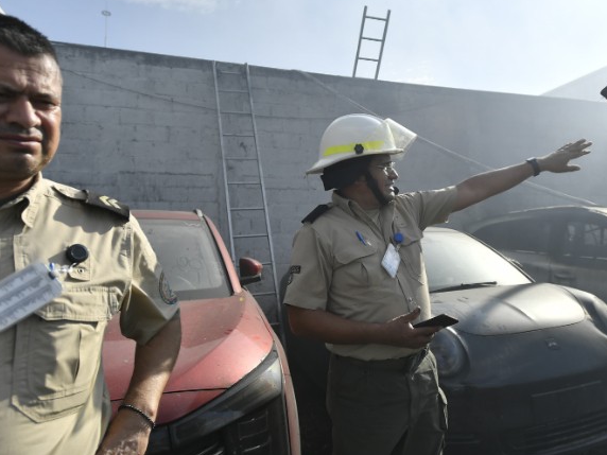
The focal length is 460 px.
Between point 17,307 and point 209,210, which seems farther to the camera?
point 209,210

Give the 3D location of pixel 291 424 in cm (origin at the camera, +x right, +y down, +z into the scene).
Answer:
(-4, 74, 177)

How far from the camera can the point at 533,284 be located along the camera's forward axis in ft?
10.1

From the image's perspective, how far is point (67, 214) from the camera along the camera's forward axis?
118cm

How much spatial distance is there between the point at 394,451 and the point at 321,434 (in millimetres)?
1293

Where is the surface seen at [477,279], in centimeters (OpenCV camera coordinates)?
(125, 37, 320)

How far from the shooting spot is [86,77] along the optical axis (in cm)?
569

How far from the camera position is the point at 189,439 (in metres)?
1.46

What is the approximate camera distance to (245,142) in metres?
6.01

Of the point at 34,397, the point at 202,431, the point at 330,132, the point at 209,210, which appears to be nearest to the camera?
the point at 34,397

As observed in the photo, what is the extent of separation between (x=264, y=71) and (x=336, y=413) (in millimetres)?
5355

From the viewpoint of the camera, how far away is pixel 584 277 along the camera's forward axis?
12.9ft

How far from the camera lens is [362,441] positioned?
67.1 inches

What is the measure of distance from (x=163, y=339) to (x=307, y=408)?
2.28m

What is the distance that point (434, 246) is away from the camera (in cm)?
359

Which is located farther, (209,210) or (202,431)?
(209,210)

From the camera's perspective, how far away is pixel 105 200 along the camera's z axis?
1.26m

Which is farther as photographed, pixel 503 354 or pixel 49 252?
pixel 503 354

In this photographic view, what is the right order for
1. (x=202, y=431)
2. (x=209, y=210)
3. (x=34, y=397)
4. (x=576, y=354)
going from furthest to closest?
(x=209, y=210), (x=576, y=354), (x=202, y=431), (x=34, y=397)

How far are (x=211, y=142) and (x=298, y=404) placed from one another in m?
3.67

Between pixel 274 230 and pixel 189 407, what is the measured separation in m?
4.54

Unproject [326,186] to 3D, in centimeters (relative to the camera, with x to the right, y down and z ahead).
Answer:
(10, -18, 198)

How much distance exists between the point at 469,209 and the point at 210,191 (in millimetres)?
3804
